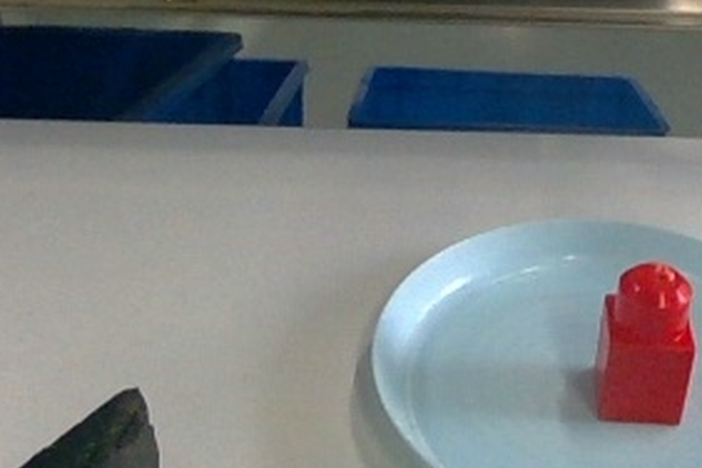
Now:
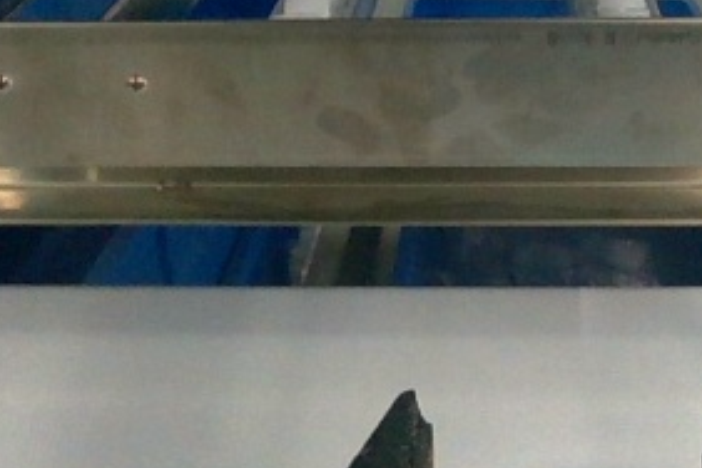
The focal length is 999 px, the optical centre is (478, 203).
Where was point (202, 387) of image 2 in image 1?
[197, 184]
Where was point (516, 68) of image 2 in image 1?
out of view
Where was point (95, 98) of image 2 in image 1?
out of view
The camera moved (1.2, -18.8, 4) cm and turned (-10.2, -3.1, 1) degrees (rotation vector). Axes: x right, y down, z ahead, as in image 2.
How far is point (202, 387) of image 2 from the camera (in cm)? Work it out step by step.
Same point in image 1: (197, 184)
Lens distortion: small
Corrected for the turn = (197, 184) rotated by (10.2, 3.1, -1) degrees = (248, 10)
Parallax in y = 10 - 387 = -377 px
Pixels from centre = 10 - 203 = -193 px
Depth = (focal length × move down - pixels from centre × move ahead) / parallax = (999 × (-18.8) - (-193) × 4) / (-377) = (-18781.2 - (-772)) / (-377) = -18009.2 / (-377) = 47.8 cm
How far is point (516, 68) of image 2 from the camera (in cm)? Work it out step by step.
Same point in image 1: out of view, so can't triangulate
Depth ≈ 39.2 cm
